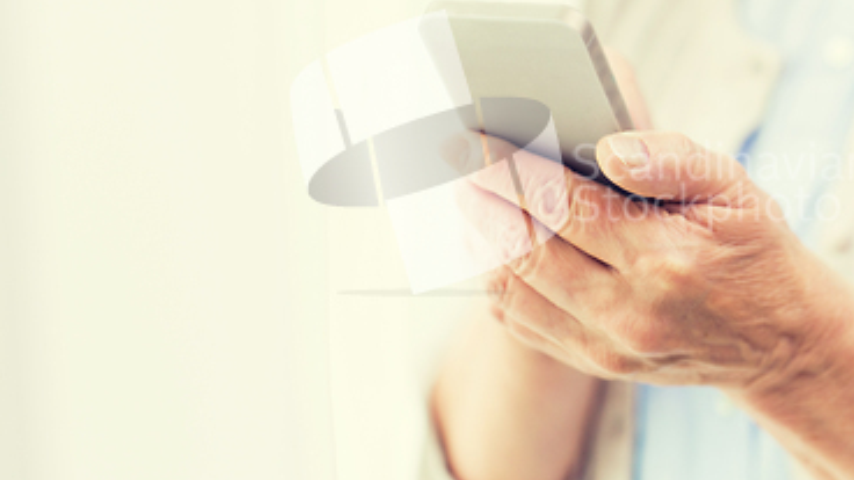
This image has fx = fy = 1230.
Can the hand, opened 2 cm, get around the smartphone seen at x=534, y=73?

no

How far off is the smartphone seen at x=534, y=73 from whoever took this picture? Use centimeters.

About 46.2 cm.

